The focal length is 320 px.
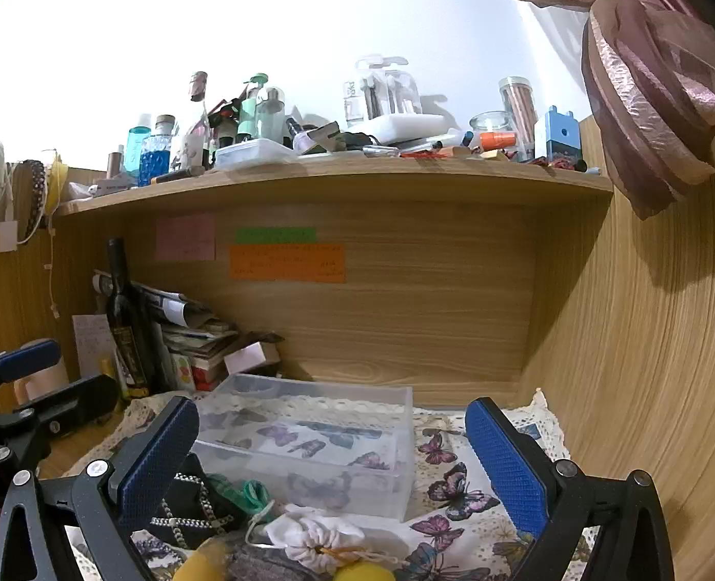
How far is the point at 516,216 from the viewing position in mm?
453

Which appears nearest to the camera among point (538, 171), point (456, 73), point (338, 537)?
point (338, 537)

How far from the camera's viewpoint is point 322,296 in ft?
1.706

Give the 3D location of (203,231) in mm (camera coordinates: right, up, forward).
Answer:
(-279, 113, 524)

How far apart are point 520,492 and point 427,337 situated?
17.71 inches

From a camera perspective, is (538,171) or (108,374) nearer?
(538,171)

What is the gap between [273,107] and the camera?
1.232ft

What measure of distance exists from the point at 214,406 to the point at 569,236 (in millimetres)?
519

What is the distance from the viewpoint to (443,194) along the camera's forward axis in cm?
38.0

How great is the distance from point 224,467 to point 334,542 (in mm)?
158

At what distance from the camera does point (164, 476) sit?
0.223 feet

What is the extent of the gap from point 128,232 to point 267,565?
2.149 feet

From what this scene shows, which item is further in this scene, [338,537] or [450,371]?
[450,371]

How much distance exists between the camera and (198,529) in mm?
189

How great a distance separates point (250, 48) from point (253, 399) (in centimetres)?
66.2

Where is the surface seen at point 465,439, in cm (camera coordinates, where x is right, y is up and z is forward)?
(14.7, -19.3, 36.7)

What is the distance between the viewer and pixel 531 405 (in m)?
0.402

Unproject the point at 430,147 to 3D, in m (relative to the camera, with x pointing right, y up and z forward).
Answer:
(0.072, 0.139, 0.280)

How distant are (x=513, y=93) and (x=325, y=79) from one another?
0.317 metres

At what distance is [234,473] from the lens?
275 mm

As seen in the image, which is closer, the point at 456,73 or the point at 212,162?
the point at 212,162

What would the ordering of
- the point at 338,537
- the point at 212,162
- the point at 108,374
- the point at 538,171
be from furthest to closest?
the point at 108,374 → the point at 212,162 → the point at 538,171 → the point at 338,537

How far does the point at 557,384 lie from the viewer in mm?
353
